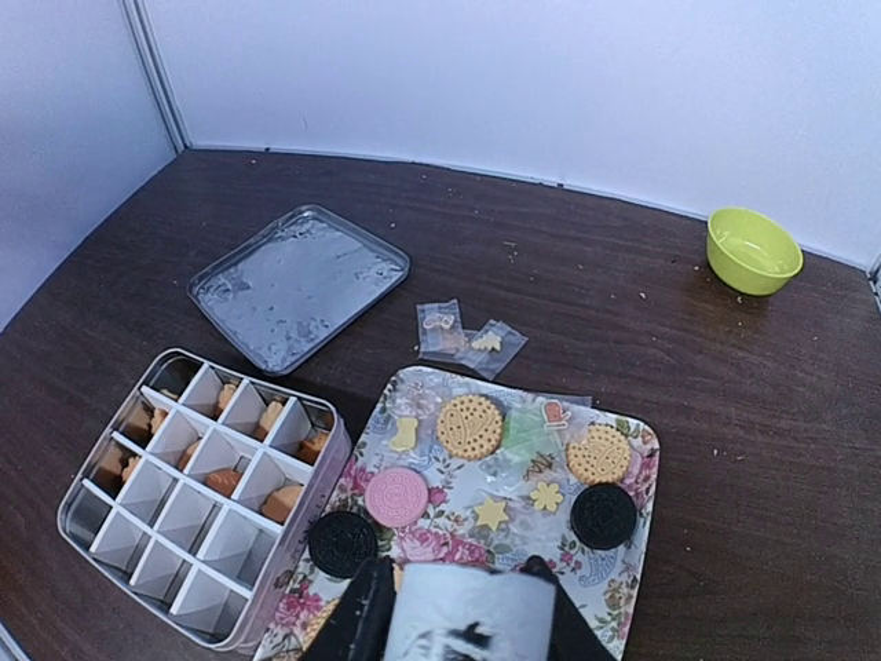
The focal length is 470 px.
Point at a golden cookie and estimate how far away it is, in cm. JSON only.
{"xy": [470, 423], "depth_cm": 32.9}
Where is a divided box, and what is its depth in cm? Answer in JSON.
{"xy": [182, 536], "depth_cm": 26.5}
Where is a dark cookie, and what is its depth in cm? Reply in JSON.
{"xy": [603, 508], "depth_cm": 28.6}
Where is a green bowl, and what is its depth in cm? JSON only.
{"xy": [753, 255], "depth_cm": 44.4}
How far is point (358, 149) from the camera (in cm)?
65.7
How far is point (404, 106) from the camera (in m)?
0.58
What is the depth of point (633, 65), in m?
0.43
